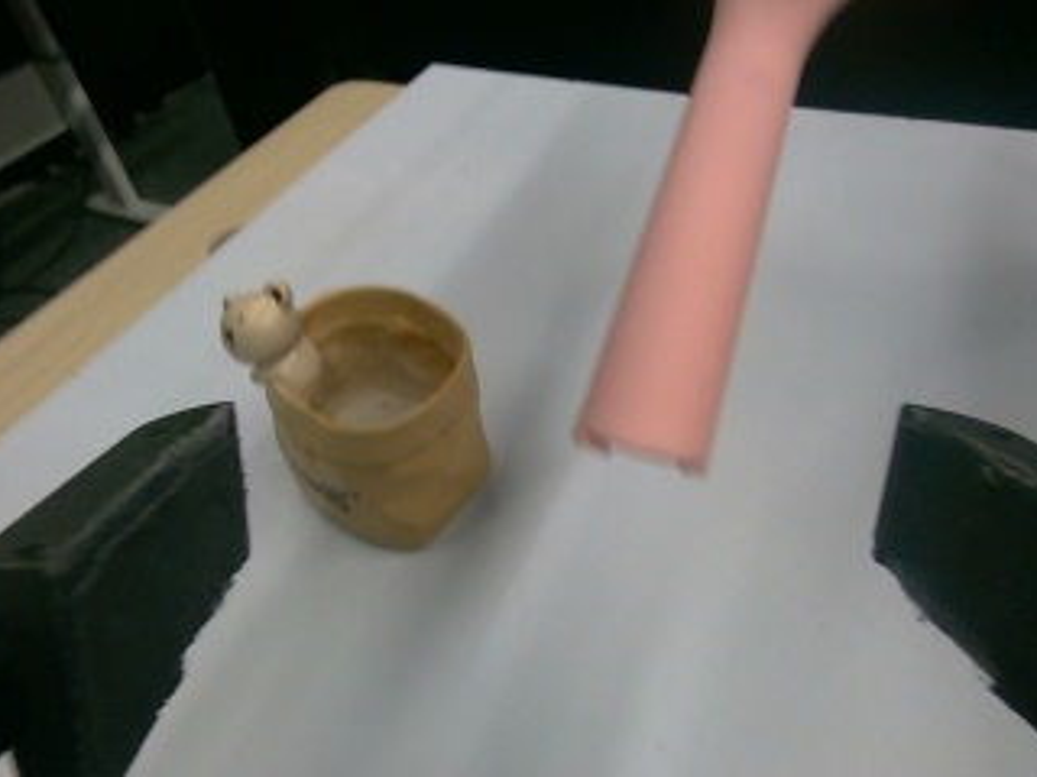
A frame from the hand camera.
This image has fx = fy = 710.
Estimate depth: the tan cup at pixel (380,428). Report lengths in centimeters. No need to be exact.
22 centimetres

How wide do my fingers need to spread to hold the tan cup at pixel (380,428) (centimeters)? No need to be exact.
7 centimetres

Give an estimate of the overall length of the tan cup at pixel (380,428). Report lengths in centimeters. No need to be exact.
10 centimetres

